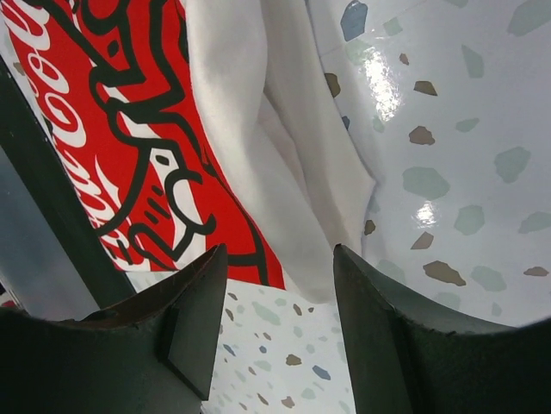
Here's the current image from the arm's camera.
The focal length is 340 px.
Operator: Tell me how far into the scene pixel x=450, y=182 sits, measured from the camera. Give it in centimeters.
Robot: Around 15.3 cm.
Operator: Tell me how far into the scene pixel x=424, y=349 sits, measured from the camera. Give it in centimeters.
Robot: Around 5.5 cm.
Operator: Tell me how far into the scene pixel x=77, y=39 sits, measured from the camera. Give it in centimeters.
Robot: Around 18.0 cm.
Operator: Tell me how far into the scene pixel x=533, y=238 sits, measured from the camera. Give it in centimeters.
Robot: Around 14.4 cm.
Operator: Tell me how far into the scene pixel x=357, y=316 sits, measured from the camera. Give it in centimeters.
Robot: Around 10.2 cm.
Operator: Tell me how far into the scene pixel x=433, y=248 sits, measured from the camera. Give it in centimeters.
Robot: Around 17.0 cm.
